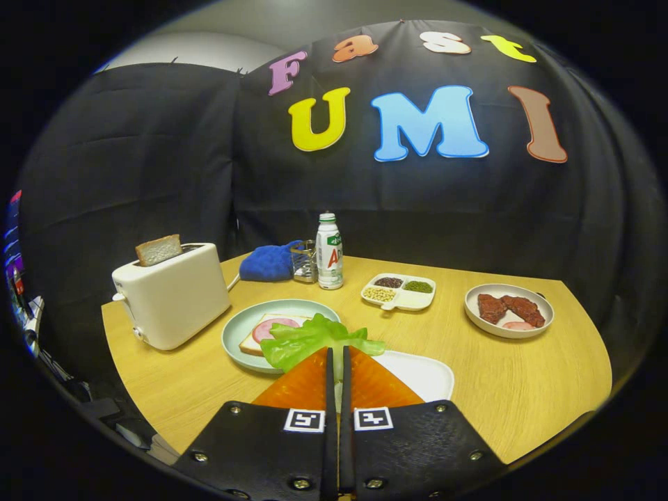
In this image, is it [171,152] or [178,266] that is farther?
[171,152]

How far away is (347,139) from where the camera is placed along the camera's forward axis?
27.98 inches

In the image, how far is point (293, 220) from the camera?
930 millimetres

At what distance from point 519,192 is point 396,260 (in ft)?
1.546

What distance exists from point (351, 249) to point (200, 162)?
3.027 feet

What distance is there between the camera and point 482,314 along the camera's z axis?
0.352m

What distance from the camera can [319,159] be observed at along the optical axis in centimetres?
79.7

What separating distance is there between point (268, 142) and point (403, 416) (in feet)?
3.723

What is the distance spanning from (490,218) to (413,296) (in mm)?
351

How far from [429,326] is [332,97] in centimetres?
92.1

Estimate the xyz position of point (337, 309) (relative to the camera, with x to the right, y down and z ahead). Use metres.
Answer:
(0.006, 0.144, 0.473)

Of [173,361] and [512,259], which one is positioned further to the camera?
[512,259]

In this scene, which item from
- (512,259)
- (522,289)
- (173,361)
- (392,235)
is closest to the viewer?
(173,361)

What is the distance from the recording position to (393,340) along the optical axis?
350 millimetres

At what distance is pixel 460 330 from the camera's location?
0.347 m

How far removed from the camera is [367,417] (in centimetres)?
6.1

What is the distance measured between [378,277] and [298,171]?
0.588 meters

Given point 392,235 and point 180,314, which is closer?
point 180,314

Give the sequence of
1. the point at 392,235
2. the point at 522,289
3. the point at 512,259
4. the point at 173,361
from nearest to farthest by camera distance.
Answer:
the point at 173,361 → the point at 522,289 → the point at 512,259 → the point at 392,235

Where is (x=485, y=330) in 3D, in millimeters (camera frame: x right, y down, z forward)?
(277, 166, 326)

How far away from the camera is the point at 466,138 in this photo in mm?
489

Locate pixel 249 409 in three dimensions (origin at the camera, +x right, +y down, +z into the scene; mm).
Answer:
(-33, 69, 62)

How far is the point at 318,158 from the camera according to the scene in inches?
31.52
